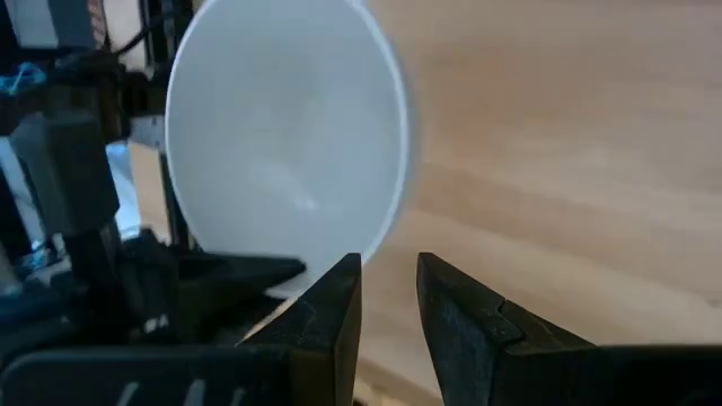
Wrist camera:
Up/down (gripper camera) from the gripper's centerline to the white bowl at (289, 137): Up.
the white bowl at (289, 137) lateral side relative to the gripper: Left.
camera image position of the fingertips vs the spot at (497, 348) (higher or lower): Higher.
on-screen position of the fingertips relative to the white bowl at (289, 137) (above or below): Below.
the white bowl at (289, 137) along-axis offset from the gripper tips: 11.6 cm.
